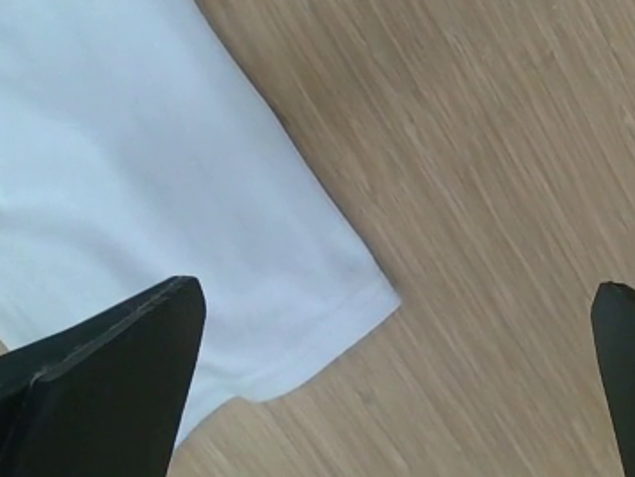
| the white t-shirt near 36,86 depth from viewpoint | 28 centimetres. |
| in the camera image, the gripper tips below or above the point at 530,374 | Above. |
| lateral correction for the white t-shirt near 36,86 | Left: 15 centimetres. |
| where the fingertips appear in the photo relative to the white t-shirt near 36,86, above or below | Below. |
